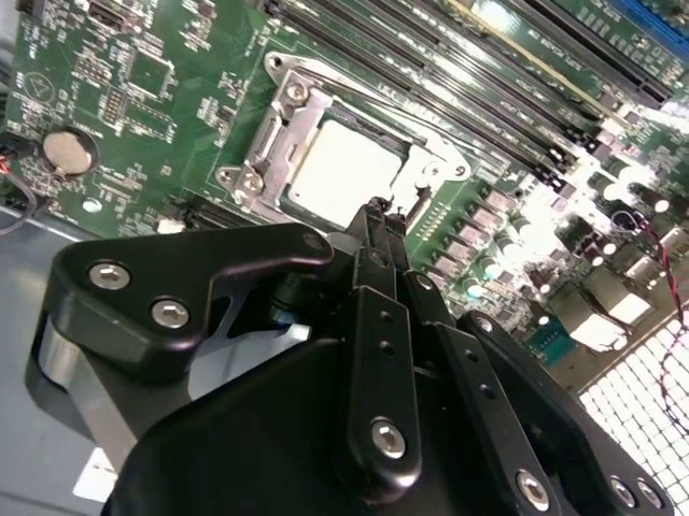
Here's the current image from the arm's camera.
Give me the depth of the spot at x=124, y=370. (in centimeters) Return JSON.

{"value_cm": 6.8}

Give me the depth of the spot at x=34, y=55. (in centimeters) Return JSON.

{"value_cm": 17.4}

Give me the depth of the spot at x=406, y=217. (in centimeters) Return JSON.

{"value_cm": 20.6}

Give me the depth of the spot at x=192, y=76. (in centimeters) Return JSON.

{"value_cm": 17.8}

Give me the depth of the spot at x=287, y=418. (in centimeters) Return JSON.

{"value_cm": 6.7}

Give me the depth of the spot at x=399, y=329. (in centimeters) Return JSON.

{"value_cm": 9.1}

